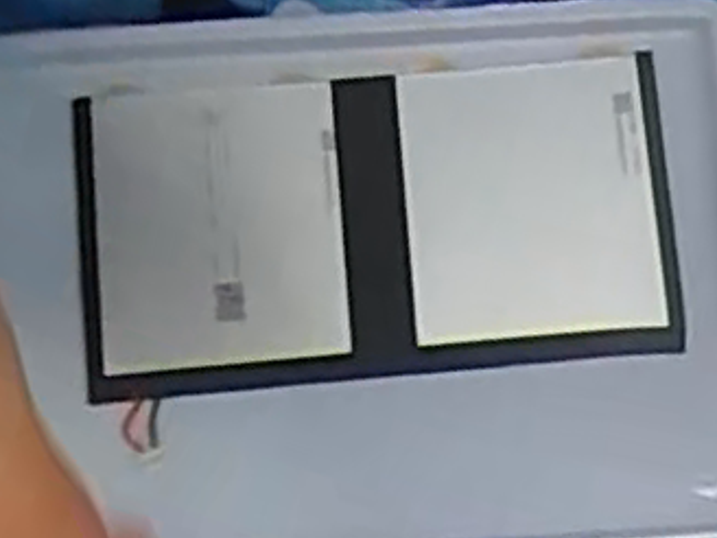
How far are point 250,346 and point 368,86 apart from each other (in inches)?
3.41

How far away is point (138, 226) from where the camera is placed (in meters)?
0.420

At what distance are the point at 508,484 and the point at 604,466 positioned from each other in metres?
0.028

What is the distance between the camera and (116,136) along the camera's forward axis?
16.72 inches

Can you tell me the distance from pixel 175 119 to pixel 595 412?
6.01 inches

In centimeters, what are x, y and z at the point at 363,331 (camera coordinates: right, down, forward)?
(0.2, 1.8, 41.4)

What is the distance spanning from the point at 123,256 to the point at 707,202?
173 mm

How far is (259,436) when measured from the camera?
1.328 feet

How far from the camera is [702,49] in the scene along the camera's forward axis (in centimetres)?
42.3

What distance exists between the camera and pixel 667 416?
409 mm

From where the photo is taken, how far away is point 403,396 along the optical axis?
1.349 feet

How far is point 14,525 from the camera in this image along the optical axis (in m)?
0.242

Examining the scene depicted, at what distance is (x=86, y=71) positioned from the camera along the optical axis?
1.404 feet

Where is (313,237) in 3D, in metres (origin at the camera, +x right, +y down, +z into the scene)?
(-0.013, -0.009, 0.420)

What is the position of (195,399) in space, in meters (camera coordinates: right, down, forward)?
(-0.047, 0.037, 0.405)

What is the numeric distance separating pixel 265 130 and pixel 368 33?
4.5cm

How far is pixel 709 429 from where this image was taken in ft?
1.328

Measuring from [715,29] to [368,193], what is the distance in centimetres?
11.6
